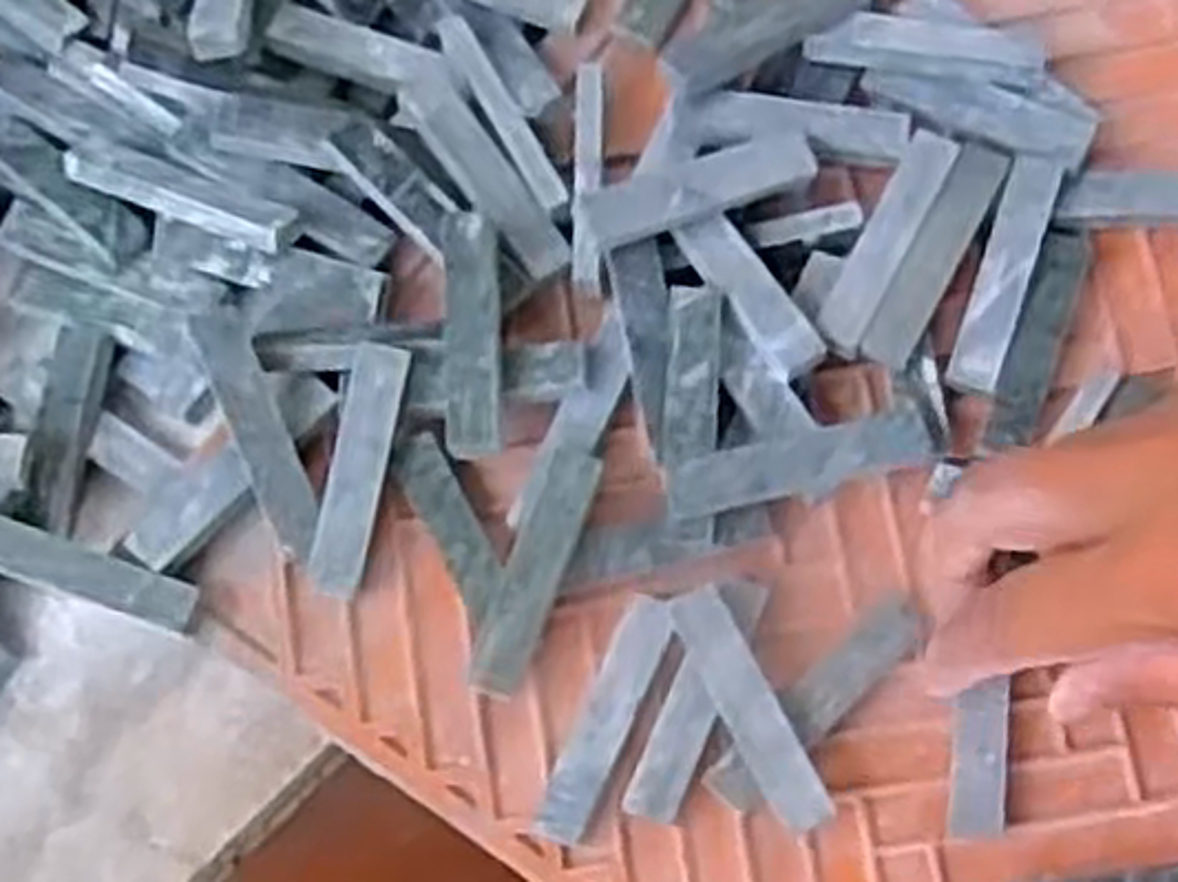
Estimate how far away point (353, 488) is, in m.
0.38
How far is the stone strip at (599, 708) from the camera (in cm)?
37.3
